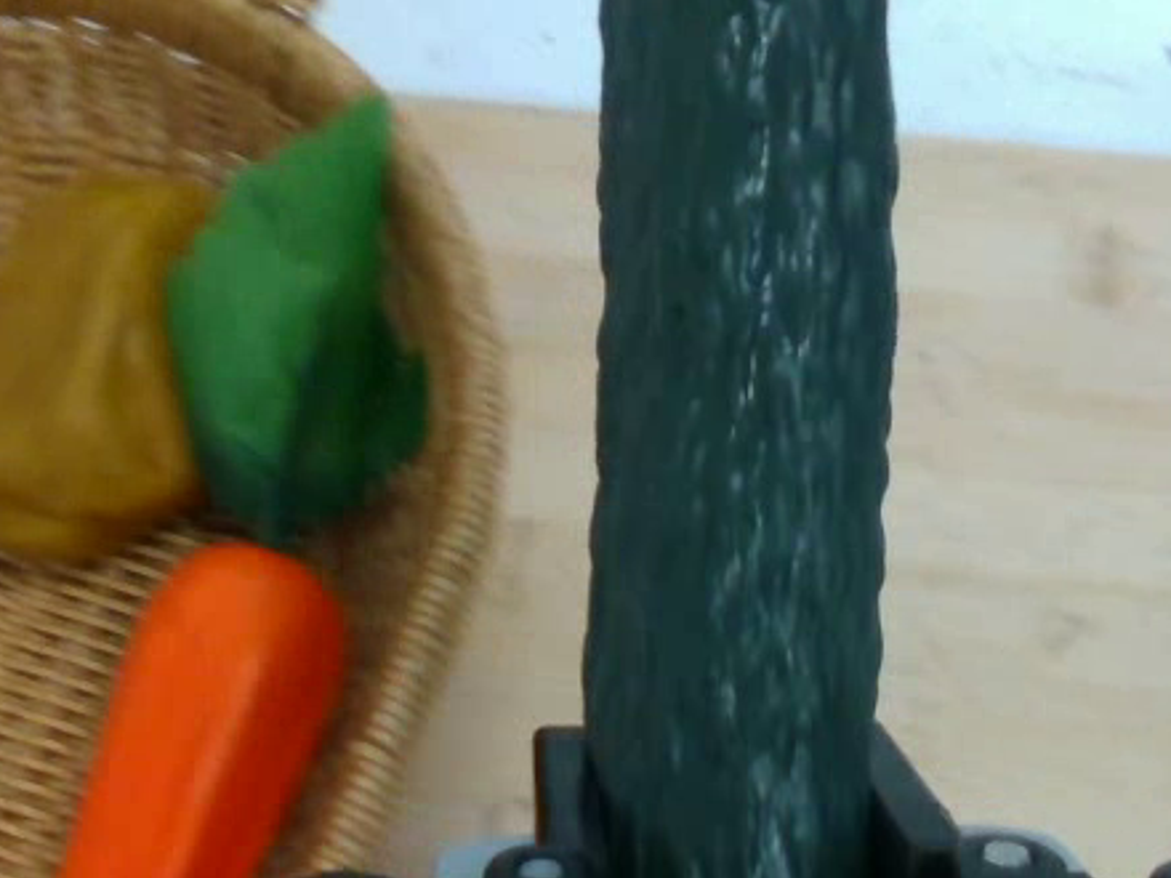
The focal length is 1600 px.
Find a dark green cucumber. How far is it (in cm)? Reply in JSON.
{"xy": [746, 472], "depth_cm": 15.7}
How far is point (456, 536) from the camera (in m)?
0.299
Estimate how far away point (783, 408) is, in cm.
15.7
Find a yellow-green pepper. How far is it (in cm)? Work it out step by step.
Pixel: (73, 373)
Edge pixels: (64, 560), (77, 185)
Size in the image = sqrt((77 - 64)**2 + (560 - 185)**2) = 375 px
Real size ~ 8.2 cm
Distance from the camera = focal length * real size / size in the image = 1600 * 8.2 / 375 = 35.0 cm
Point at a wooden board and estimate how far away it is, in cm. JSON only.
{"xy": [1089, 472], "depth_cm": 37.5}
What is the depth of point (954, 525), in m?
0.373
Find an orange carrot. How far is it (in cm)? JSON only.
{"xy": [174, 791], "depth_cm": 32.1}
